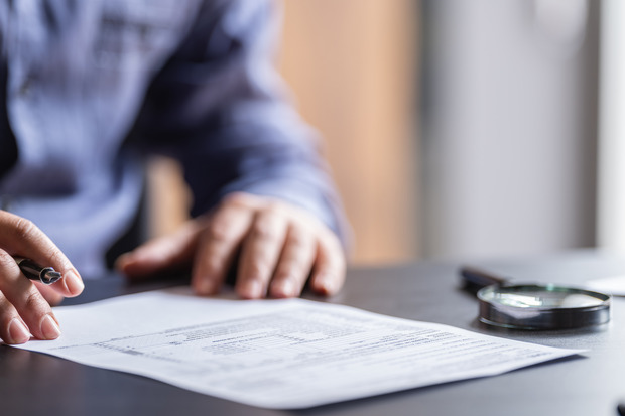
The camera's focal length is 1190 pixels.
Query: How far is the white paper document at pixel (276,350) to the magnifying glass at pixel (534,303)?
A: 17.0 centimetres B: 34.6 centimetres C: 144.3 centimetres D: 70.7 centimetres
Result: A
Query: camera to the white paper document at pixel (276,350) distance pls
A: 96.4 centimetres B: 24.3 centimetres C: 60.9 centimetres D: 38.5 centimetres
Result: C
